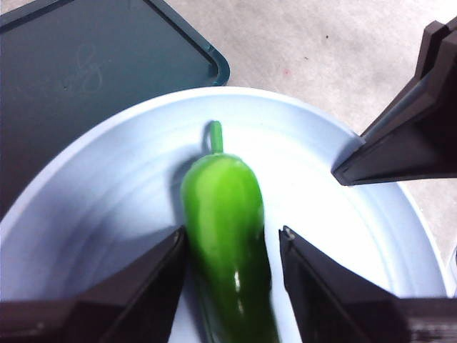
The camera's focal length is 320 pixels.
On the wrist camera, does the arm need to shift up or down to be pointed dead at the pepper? up
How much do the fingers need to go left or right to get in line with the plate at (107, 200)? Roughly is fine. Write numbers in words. left: two inches
